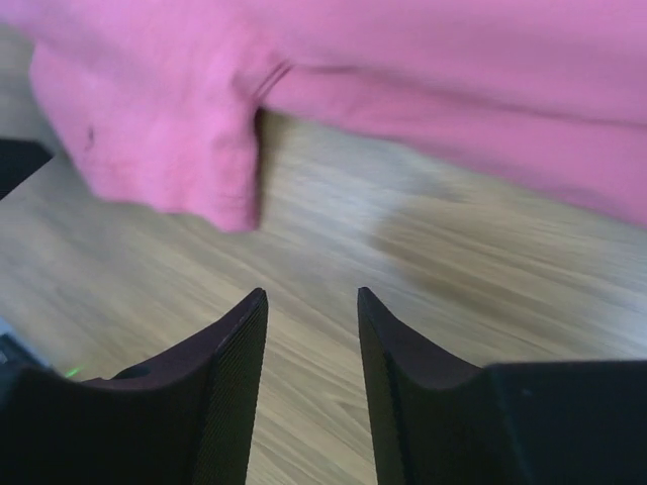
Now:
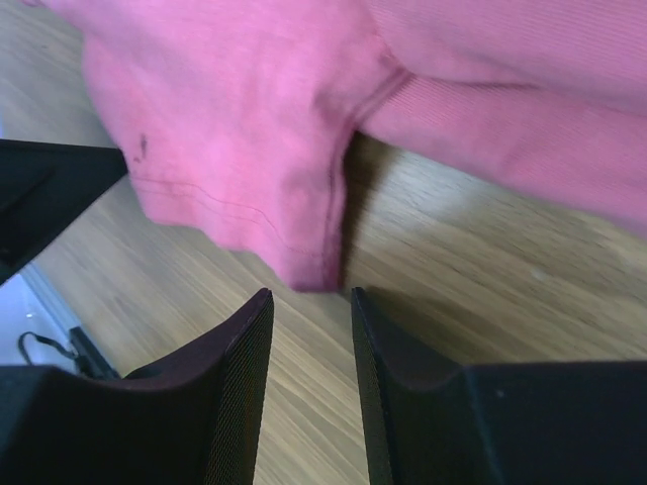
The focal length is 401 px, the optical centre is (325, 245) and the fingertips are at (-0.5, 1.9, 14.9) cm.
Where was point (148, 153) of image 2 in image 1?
[95, 142]
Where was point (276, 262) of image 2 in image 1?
[209, 210]
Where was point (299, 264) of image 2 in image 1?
[227, 207]
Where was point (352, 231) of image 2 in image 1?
[262, 182]
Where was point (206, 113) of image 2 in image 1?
[149, 104]
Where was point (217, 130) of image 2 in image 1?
[159, 116]
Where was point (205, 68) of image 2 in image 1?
[152, 67]
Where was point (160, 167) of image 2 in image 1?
[106, 152]
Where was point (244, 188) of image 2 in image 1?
[182, 159]
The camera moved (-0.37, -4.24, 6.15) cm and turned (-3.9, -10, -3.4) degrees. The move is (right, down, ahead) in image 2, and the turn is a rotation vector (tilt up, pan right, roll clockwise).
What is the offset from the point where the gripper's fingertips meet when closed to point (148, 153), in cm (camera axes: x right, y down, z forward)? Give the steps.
In image 1: (95, 142)
Lens distortion: small
With the camera's turn undone = (95, 142) rotated by (3.9, 10, 3.4) degrees = (183, 111)
Parallax in y = 111 - 153 = -42 px
Pixels from centre = 111 - 245 = -134 px
Depth = (focal length * move down - pixels from centre * move ahead) / parallax = (401 * (-4.24) - (-134) * 6.15) / (-42) = (-1700.24 - (-824.1)) / (-42) = -876.14 / (-42) = 20.9 cm
Right of the camera = (x - centre x) * depth / focal length = (148 - 325) * 20.9 / 401 = -9.2 cm
Down from the camera = (y - centre y) * depth / focal length = (153 - 245) * 20.9 / 401 = -4.8 cm
Offset = (right, down, depth) - fingertips = (-9.2, -4.8, 20.9) - (-0.5, 1.9, 14.9) = (-8.7, -6.7, 6.0) cm
Between the fingers? no
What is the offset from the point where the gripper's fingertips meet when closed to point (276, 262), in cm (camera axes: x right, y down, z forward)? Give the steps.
In image 1: (209, 210)
Lens distortion: small
With the camera's turn undone = (209, 210) rotated by (3.9, 10, 3.4) degrees = (284, 179)
Parallax in y = 179 - 262 = -83 px
Pixels from centre = 179 - 245 = -66 px
Depth = (focal length * move down - pixels from centre * move ahead) / parallax = (401 * (-4.24) - (-66) * 6.15) / (-83) = (-1700.24 - (-405.9)) / (-83) = -1294.34 / (-83) = 15.6 cm
Right of the camera = (x - centre x) * depth / focal length = (276 - 325) * 15.6 / 401 = -1.9 cm
Down from the camera = (y - centre y) * depth / focal length = (262 - 245) * 15.6 / 401 = 0.7 cm
Offset = (right, down, depth) - fingertips = (-1.9, 0.7, 15.6) - (-0.5, 1.9, 14.9) = (-1.4, -1.2, 0.7) cm
Between the fingers? maybe
